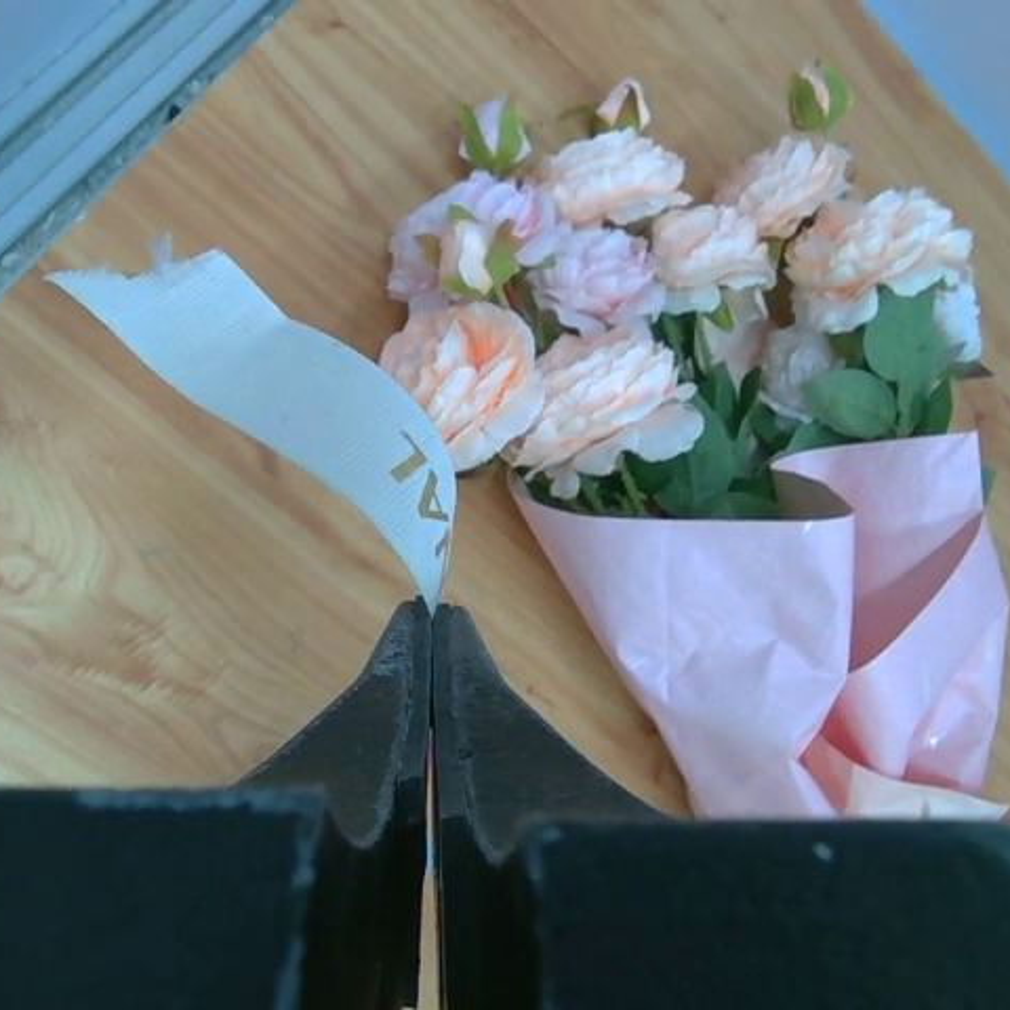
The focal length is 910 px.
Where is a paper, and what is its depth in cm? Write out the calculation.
Location: (259, 369)
Endpoints: (248, 435), (331, 337)
Size in the image = sqrt((331 - 248)^2 + (435 - 337)^2) = 128 px
Actual size: about 2.1 cm
Distance = focal length * actual size / size in the image = 910 * 2.1 / 128 = 14.9 cm
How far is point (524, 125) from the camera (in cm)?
43.0
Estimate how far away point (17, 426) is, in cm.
33.4
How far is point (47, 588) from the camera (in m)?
0.327
